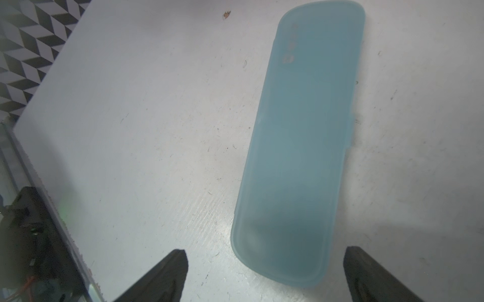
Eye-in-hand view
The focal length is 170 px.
### The case @ (301, 146) is the target. How far do I shift sideways and vertically to align? Answer in centimetres.
right 3.6, then up 3.1

### How far away along the pointing direction is the case @ (301, 146) from the gripper fingertips? Answer in centimetres. Just the number.
6.9

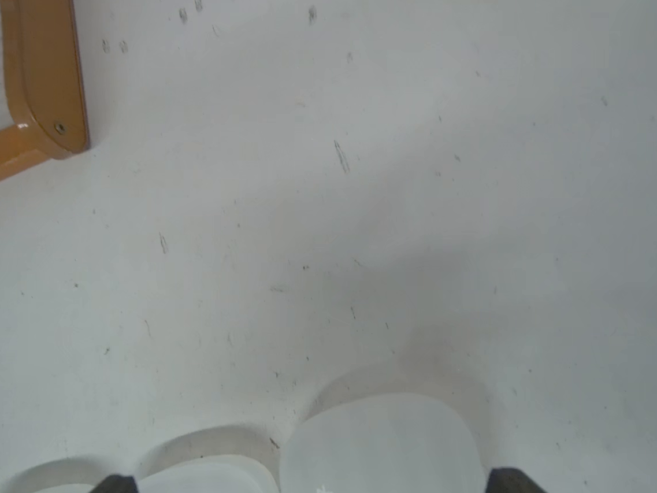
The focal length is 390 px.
### How far away along the pointing direction is the outermost white case @ (381, 473) from the gripper fingertips? Answer in centimetres. Just the number.
4.2

